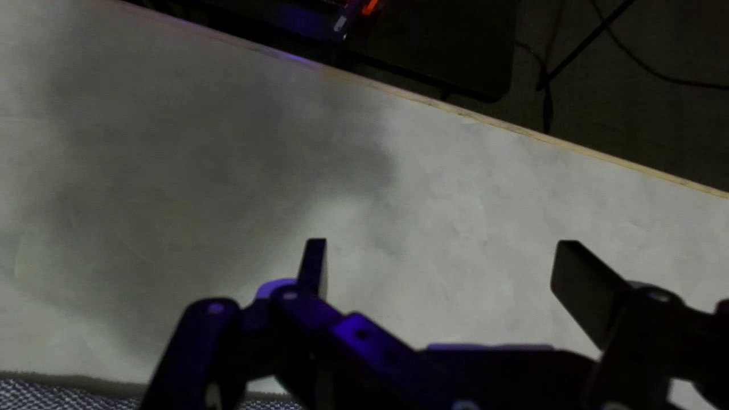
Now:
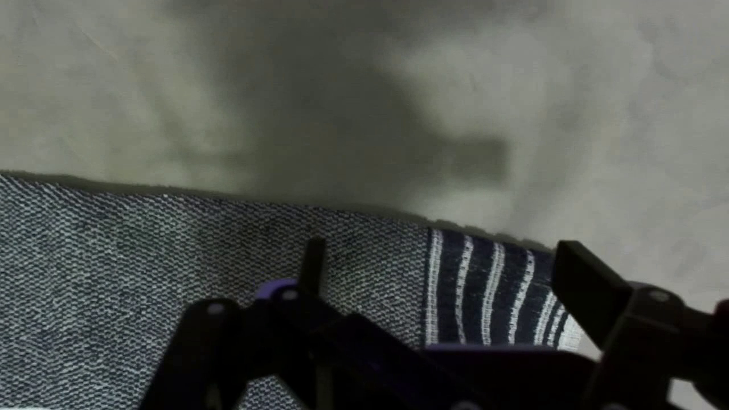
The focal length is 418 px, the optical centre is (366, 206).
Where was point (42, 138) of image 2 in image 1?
[60, 338]
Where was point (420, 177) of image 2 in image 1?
hidden
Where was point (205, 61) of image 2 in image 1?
[230, 267]
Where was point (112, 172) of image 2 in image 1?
[130, 372]
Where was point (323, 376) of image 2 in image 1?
on the gripper
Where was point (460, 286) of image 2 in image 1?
out of view
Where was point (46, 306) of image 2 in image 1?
out of view
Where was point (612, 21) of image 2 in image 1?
[537, 244]
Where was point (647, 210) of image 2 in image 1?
hidden
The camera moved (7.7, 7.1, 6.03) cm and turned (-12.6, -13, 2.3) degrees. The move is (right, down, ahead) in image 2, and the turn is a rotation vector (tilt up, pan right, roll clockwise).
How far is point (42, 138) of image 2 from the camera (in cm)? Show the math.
Same point in image 1: (60, 338)
Lens distortion: small
Corrected for the turn = (60, 338) rotated by (12.6, 13, -2.3) degrees = (199, 241)
Disparity in x = 199 - 42 = 157 px
Pixels from centre = 199 - 366 = -167 px
Depth = (focal length * move right - pixels from centre * move ahead) / disparity = (418 * 7.7 - (-167) * 6.03) / 157 = (3218.6 - (-1007.01)) / 157 = 4225.61 / 157 = 26.9 cm
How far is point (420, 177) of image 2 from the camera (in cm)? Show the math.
Same point in image 1: hidden, so can't triangulate
Depth: about 27.6 cm
